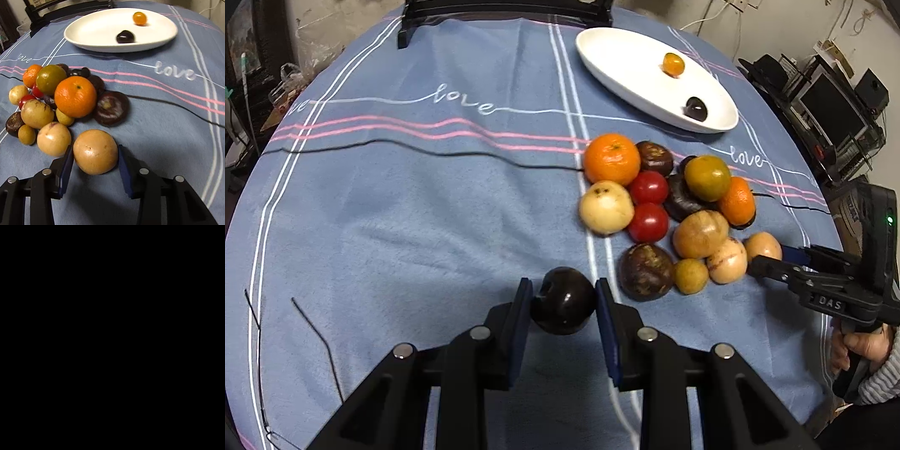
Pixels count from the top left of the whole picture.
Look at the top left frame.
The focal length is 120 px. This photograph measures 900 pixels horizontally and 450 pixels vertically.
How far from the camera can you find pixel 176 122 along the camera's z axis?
0.415ft

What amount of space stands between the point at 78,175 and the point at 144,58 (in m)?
0.196

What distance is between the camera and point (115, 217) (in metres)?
0.087

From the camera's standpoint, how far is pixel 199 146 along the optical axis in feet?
0.355

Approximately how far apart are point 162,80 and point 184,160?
111 millimetres

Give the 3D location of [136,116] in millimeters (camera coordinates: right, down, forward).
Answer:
(28, 4, 140)

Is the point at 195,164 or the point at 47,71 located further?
the point at 47,71

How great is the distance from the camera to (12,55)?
29.6 centimetres

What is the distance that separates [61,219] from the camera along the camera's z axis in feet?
0.282

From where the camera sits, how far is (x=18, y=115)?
0.481 ft

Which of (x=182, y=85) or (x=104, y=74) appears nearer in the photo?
(x=182, y=85)

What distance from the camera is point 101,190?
0.103 metres

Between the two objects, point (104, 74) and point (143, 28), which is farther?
point (143, 28)

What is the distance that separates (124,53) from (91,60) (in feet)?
0.193

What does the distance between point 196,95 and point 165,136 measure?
0.080 metres

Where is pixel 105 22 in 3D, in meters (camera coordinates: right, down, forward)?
(-0.011, -0.250, 0.275)

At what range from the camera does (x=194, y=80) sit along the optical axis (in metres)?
0.152
